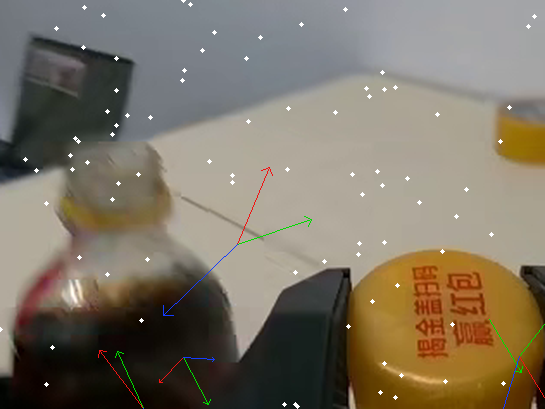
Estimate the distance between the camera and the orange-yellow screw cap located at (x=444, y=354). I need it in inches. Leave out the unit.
3.2
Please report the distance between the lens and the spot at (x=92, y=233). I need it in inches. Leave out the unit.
8.3
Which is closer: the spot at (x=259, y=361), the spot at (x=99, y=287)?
spot at (x=259, y=361)
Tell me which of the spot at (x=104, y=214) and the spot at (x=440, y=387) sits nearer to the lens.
spot at (x=440, y=387)
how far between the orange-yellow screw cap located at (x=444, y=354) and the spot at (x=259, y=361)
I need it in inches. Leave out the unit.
1.0
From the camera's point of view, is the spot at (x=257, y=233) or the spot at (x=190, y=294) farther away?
spot at (x=257, y=233)
